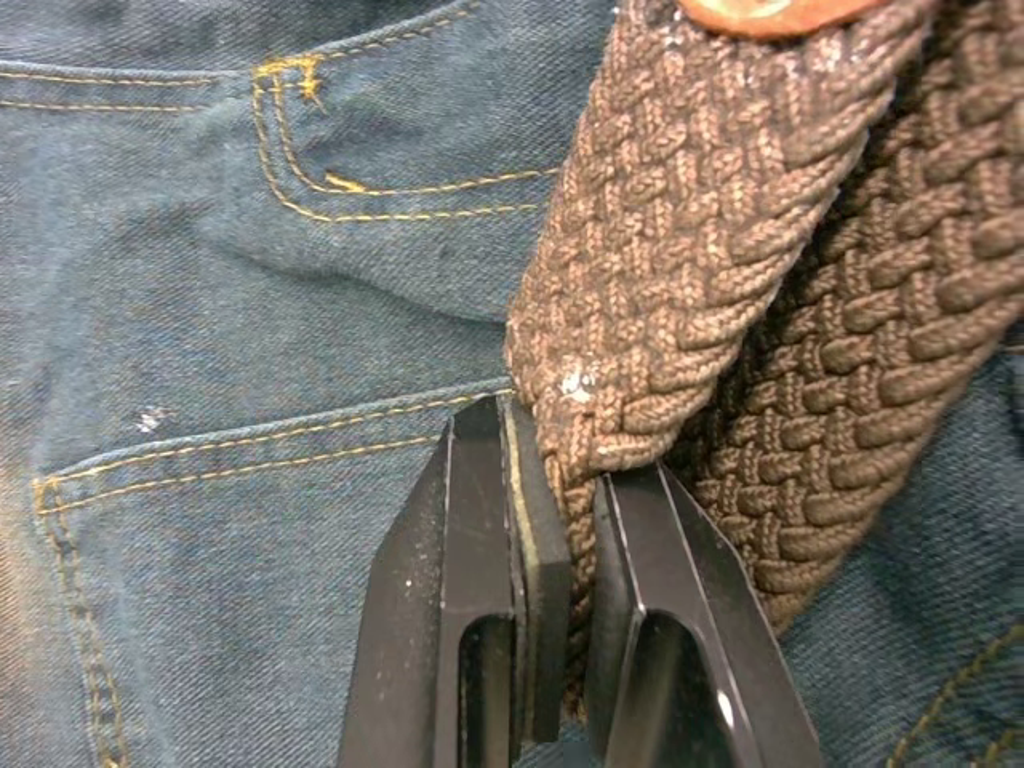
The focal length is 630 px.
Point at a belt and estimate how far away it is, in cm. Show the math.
Position in the image: (690, 242)
Endpoints: (506, 348), (994, 348)
Size in the image = 994 − 506 = 488 px
Actual size ≈ 5.5 cm
Depth = focal length × actual size ÷ size in the image = 630 × 5.5 ÷ 488 = 7.1 cm
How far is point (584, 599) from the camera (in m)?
0.069
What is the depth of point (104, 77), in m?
0.140
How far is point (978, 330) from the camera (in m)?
0.063
